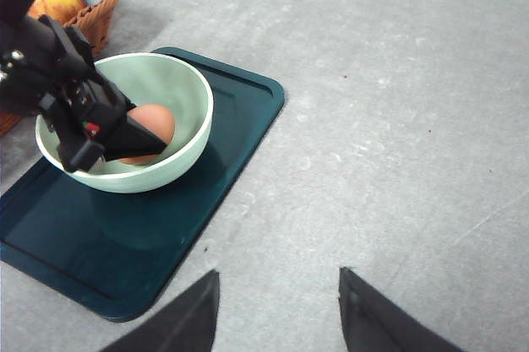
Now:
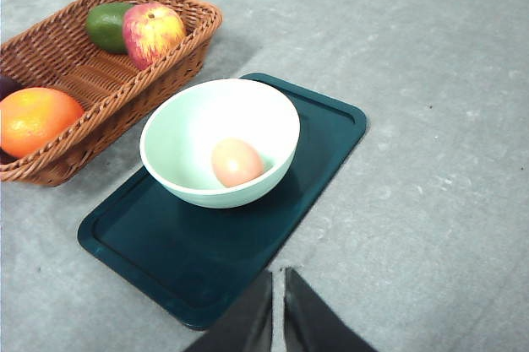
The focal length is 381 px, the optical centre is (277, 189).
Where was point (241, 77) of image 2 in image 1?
[151, 51]
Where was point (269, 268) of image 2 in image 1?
[192, 250]
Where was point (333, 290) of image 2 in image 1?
[259, 264]
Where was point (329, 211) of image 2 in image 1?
[251, 186]
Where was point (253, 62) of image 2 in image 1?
[164, 35]
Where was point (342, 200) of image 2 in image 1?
[264, 174]
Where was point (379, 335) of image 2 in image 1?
[305, 302]
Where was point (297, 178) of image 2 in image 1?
[217, 155]
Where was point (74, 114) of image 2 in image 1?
out of view
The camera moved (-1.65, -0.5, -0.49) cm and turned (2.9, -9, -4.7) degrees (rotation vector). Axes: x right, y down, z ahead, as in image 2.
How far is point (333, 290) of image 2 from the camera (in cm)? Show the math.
Same point in image 1: (259, 264)
Lens distortion: small
Without the rotation = (259, 264) rotated by (-2.9, 9, 4.7) degrees = (312, 285)
Shift in x = 312 − 333 = -21 px
Pixels from centre = 312 − 277 = 35 px
Depth = (focal length × move right − pixels from centre × move ahead) / shift = (381 × (-1.65) − 35 × (-0.49)) / (-21) = (-628.65 − (-17.15)) / (-21) = -611.5 / (-21) = 29.1 cm
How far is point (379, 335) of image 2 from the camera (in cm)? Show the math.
Same point in image 1: (305, 302)
Lens distortion: small
Without the rotation = (305, 302) rotated by (-2.9, 9, 4.7) degrees = (357, 331)
Shift in x = 357 − 379 = -22 px
Pixels from centre = 357 − 277 = 80 px
Depth = (focal length × move right − pixels from centre × move ahead) / shift = (381 × (-1.65) − 80 × (-0.49)) / (-22) = (-628.65 − (-39.2)) / (-22) = -589.45 / (-22) = 26.8 cm
